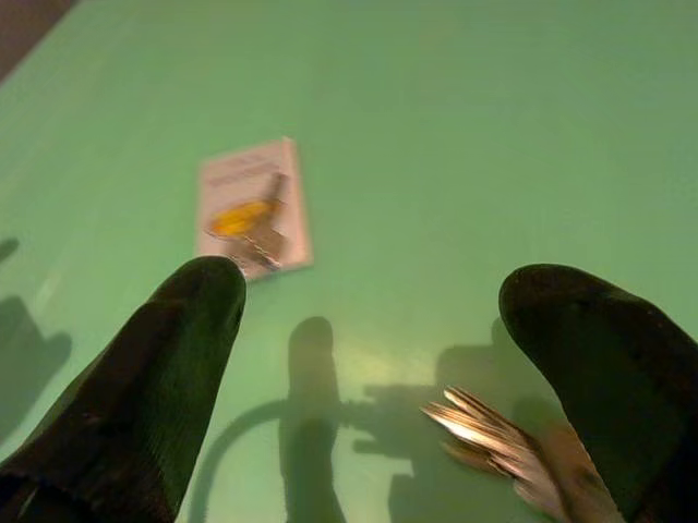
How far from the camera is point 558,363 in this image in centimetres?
8.7

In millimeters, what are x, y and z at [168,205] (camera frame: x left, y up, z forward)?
(88, 25, 214)

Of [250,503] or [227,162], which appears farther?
[227,162]

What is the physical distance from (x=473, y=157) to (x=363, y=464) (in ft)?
0.423

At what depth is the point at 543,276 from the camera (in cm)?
9.1

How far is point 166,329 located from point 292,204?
0.129m

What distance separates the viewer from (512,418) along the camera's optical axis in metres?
0.128

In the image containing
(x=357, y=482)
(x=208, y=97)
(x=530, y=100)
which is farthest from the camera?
(x=208, y=97)

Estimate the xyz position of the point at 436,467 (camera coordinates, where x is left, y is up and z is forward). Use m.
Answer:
(-0.026, -0.062, 0.127)

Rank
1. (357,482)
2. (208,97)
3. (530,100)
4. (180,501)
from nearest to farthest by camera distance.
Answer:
1. (180,501)
2. (357,482)
3. (530,100)
4. (208,97)

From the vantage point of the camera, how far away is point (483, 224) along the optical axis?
0.168 meters

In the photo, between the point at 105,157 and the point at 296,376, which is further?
the point at 105,157

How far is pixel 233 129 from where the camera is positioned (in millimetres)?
237

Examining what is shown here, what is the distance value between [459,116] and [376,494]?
0.529ft

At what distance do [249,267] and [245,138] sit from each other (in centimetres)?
8.4

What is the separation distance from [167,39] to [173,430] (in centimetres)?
33.0

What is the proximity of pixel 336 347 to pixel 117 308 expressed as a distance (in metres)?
0.099

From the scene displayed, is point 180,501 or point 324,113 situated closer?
point 180,501

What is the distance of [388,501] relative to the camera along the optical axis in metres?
0.124

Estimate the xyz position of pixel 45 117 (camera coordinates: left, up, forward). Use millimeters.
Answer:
(205, 94, 295)

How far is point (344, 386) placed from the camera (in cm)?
14.5

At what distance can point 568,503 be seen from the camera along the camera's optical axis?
4.47 inches

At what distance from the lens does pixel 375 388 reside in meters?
0.142
